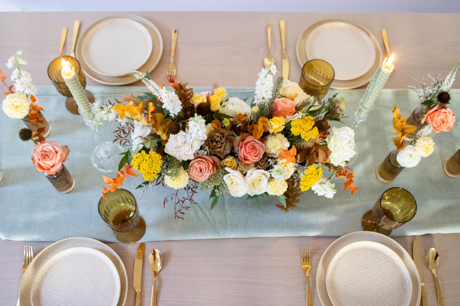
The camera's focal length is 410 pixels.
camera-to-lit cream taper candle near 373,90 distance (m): 1.1
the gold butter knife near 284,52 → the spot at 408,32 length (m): 0.5
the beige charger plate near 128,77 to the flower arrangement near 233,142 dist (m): 0.5
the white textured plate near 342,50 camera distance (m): 1.4
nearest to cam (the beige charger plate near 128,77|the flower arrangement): flower arrangement
